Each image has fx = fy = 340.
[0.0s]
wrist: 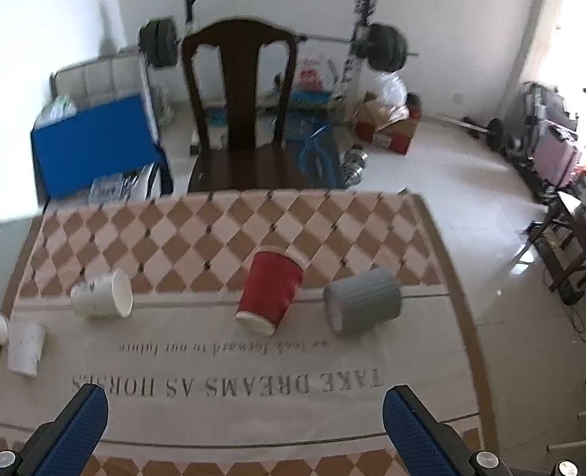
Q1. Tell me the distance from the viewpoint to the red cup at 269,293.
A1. The red cup at 269,293 sits 47.0 cm from the camera.

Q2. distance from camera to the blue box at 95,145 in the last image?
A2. The z-distance from the camera to the blue box at 95,145 in the last image is 102.6 cm.

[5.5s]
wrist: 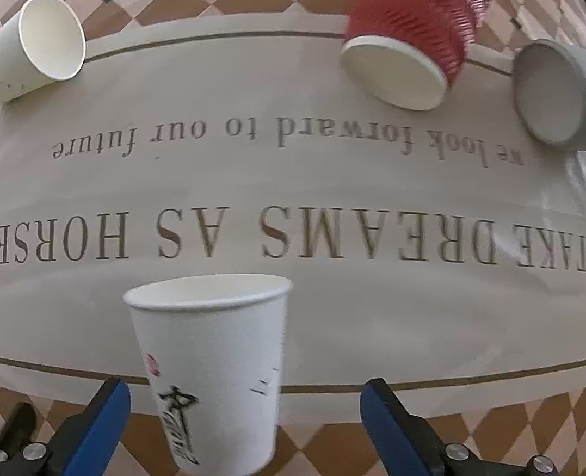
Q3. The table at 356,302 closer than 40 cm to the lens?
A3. yes

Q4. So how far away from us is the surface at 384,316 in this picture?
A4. From the viewpoint of this photo, the surface at 384,316 is 18.1 cm away.

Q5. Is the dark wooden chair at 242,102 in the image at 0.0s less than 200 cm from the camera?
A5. yes

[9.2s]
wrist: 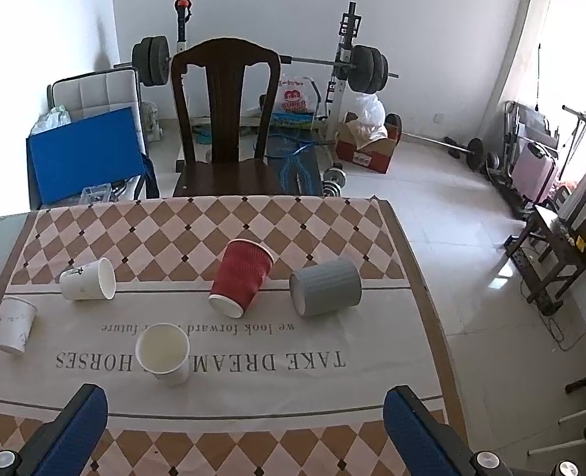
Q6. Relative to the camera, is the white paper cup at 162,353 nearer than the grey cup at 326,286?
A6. yes

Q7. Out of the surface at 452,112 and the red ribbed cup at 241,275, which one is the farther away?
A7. Of the pair the surface at 452,112 and the red ribbed cup at 241,275, the one farther out is the surface at 452,112.

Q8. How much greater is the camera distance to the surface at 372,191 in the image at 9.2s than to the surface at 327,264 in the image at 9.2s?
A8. Depth-wise, the surface at 372,191 in the image at 9.2s exceeds the surface at 327,264 in the image at 9.2s by 152.2 cm.

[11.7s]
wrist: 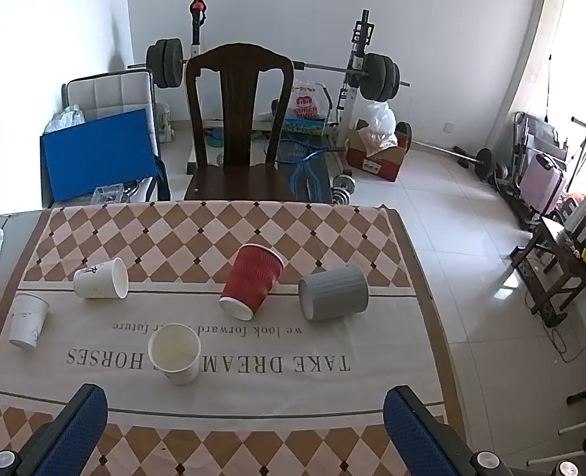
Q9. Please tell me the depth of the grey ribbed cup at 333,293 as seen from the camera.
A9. Looking through the camera, the grey ribbed cup at 333,293 is about 53.3 cm away.

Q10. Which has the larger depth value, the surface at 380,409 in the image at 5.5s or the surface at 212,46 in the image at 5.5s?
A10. From the camera's viewpoint, the farther of the surface at 380,409 in the image at 5.5s and the surface at 212,46 in the image at 5.5s is the surface at 212,46 in the image at 5.5s.

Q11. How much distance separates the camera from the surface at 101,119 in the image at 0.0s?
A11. The range from the camera to the surface at 101,119 in the image at 0.0s is 101.4 cm.

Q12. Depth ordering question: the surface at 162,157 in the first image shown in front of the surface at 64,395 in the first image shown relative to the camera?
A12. no

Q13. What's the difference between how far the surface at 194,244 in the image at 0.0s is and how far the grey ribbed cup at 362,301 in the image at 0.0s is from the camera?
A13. The depth of the surface at 194,244 in the image at 0.0s exceeds that of the grey ribbed cup at 362,301 in the image at 0.0s by 12.8 cm.

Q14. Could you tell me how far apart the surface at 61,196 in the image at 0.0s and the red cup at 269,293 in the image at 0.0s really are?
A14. The distance separating the surface at 61,196 in the image at 0.0s and the red cup at 269,293 in the image at 0.0s is roughly 100.1 cm.

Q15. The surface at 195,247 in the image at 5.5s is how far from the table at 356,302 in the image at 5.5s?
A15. The straight-line distance between the table at 356,302 in the image at 5.5s and the surface at 195,247 in the image at 5.5s is 9.4 cm.

